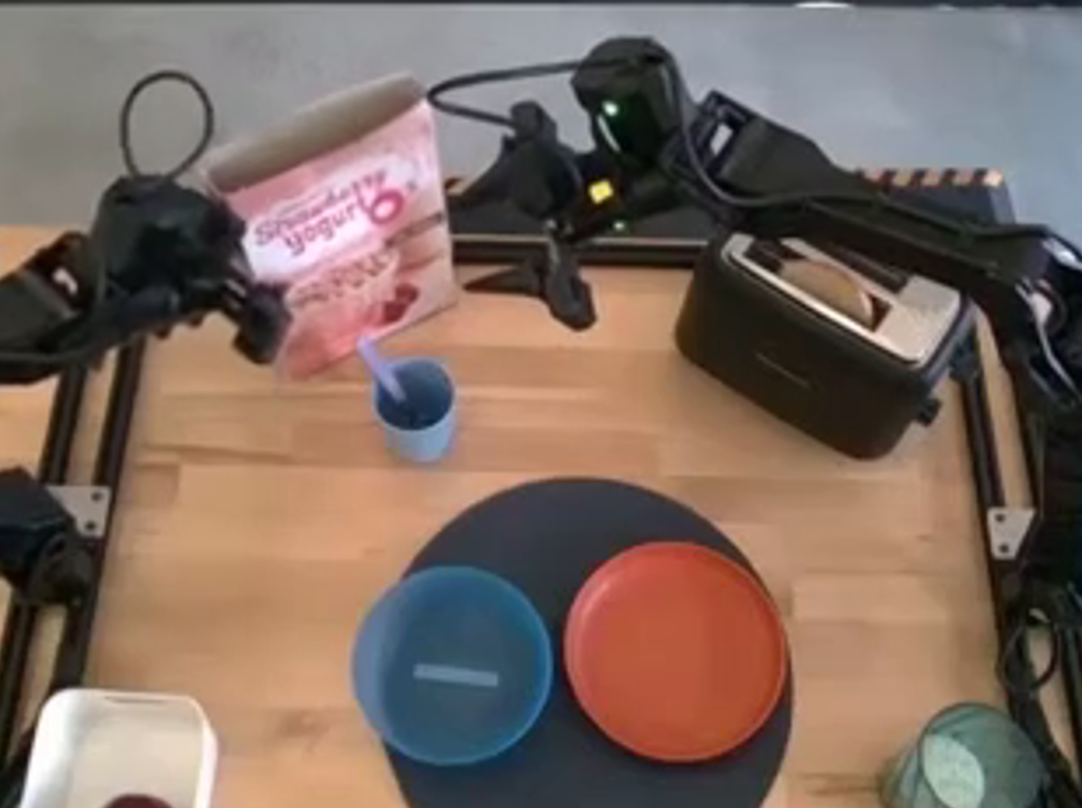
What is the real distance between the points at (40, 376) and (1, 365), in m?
0.031
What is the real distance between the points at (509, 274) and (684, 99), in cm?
18.8
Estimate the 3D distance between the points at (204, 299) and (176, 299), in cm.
3.6
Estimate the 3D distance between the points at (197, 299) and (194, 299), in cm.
0.5
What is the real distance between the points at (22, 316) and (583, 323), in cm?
40.1
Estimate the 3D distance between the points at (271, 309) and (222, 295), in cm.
5.3
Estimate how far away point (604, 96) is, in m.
0.765
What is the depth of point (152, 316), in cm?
86.8
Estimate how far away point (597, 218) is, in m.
0.840
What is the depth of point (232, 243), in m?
0.906
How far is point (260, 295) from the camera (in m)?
0.925
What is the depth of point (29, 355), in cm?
77.7
